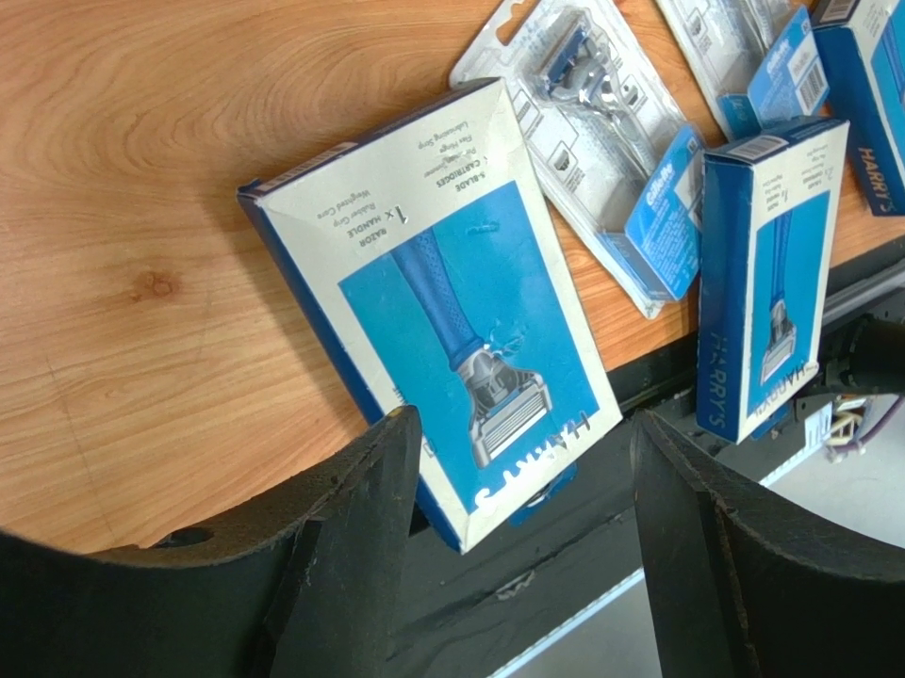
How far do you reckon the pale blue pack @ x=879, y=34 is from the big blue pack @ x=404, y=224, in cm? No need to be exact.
38
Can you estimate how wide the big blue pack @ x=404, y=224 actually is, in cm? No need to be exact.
12
